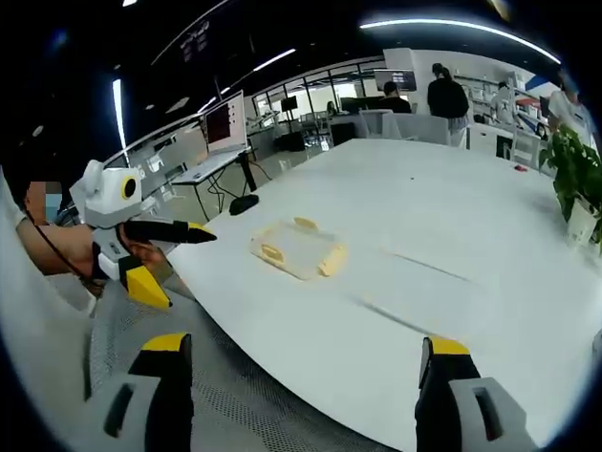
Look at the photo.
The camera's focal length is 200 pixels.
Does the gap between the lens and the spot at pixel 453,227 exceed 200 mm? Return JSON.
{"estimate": true}
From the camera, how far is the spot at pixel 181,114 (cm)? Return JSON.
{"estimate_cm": 441.0}
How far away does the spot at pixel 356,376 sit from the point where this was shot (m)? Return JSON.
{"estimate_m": 0.165}
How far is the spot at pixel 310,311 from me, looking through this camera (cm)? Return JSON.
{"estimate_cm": 25.7}
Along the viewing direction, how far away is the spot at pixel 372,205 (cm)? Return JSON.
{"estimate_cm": 44.2}
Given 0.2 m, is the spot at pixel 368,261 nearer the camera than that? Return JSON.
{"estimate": false}
